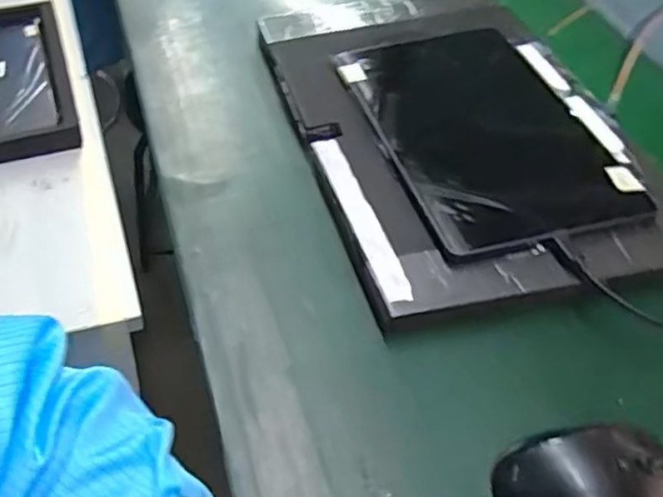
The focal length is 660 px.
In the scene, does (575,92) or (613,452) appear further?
(575,92)

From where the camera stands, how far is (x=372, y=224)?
0.529 meters

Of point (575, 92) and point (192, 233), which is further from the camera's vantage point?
point (575, 92)

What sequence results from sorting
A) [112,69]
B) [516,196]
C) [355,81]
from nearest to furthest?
[516,196] < [355,81] < [112,69]

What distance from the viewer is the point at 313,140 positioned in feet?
1.897

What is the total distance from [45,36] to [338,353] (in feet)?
2.097

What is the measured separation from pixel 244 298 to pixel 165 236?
79.1cm

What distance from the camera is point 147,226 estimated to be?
4.202 ft

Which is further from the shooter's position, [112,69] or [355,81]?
[112,69]

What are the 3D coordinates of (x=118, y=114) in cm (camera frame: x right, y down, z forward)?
(-55.0, -34.8, 162.9)

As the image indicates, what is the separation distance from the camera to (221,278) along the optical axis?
19.85 inches

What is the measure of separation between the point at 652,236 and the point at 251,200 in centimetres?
29.9

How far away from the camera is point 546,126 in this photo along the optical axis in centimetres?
58.7

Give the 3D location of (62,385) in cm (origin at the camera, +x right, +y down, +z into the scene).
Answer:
(-14.2, 7.3, 33.6)

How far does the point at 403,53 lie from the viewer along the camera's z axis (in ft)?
2.089

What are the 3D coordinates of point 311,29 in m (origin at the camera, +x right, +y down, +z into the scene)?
(-0.023, -0.223, 0.668)

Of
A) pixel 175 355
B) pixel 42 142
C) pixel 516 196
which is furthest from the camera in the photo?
pixel 175 355

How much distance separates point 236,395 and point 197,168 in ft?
0.712

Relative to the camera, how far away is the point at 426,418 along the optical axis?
462 mm

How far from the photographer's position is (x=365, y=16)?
2.302 ft

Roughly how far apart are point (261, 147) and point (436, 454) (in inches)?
11.70

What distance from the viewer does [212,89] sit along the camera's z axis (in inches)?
25.21

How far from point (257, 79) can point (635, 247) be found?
0.347 metres
